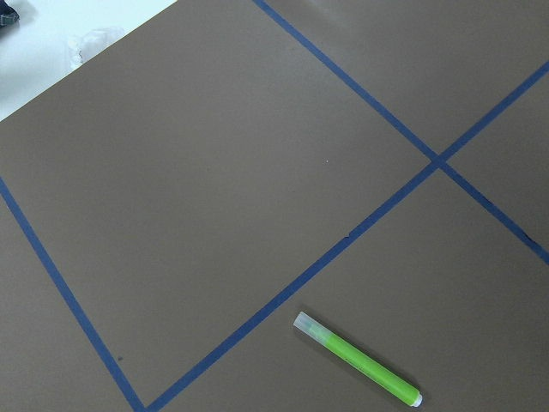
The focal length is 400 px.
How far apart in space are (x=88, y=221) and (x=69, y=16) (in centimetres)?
45.0

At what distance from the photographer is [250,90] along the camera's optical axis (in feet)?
1.623

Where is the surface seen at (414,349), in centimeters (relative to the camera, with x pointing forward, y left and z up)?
(38.6, -13.6, -13.8)

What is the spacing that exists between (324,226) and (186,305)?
169 mm

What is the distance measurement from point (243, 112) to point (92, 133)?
0.189 m

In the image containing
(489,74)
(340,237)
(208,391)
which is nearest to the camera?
(208,391)

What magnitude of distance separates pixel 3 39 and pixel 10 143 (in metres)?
0.322

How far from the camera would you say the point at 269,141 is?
0.470m

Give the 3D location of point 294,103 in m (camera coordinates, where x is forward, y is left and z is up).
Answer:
(0.484, -0.024, 0.127)

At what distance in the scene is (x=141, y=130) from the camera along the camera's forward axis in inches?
19.24

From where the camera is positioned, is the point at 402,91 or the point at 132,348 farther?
the point at 402,91

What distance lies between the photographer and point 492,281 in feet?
1.313

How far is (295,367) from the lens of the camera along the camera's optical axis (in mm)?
390

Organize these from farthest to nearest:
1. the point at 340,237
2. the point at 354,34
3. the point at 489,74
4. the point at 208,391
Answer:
1. the point at 354,34
2. the point at 489,74
3. the point at 340,237
4. the point at 208,391

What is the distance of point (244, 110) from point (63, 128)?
0.229m

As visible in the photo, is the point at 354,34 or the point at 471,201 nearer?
the point at 471,201

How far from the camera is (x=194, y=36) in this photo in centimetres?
52.8

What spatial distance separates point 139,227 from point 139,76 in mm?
203

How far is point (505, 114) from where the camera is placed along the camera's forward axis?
1.501 ft

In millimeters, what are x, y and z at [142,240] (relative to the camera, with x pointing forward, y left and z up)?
(444, 147, -37)

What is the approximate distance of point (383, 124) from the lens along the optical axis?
465 millimetres

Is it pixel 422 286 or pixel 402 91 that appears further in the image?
pixel 402 91

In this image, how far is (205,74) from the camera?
50.8cm
